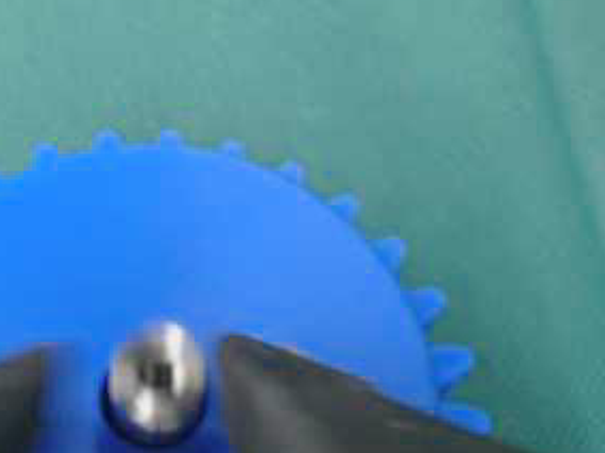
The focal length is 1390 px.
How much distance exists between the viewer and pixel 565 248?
0.242 meters

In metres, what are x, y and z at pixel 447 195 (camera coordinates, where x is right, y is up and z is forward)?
(0.025, 0.005, 0.243)

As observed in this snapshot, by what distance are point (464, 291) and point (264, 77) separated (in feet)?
0.170

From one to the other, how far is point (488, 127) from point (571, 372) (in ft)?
0.151

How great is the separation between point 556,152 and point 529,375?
4.1 cm

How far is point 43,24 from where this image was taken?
249 mm

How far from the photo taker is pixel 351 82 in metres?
0.250

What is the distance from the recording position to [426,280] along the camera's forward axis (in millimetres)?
236

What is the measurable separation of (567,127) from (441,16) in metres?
0.030

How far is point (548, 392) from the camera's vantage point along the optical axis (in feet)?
0.759

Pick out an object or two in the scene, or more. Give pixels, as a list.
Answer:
- silvery shaft [157, 377]

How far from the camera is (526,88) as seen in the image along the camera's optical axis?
0.830 ft

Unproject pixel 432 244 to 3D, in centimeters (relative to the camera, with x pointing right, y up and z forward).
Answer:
(2.2, -0.3, 23.9)

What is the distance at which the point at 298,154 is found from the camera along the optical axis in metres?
0.243

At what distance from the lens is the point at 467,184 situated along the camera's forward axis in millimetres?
244
